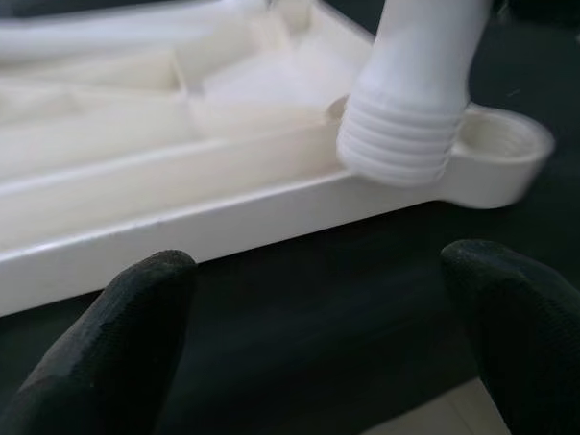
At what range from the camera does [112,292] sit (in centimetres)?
7.0

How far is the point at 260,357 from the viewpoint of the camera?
145mm

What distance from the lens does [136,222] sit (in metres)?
0.138

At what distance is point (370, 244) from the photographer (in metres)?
0.177

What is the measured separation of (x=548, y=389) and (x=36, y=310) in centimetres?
16.7

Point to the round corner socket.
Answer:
(496, 146)

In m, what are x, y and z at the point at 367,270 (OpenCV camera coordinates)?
(0.033, 0.023, 0.170)

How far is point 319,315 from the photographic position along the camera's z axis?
158 mm

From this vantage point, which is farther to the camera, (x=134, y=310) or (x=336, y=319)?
(x=336, y=319)

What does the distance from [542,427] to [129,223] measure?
0.418 feet

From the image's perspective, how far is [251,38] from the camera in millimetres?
340

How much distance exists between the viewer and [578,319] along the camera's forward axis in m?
0.062

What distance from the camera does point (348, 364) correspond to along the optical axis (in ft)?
0.489

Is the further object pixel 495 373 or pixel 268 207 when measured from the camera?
pixel 268 207

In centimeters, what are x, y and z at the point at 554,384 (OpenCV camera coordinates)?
(4.2, 2.7, 6.2)
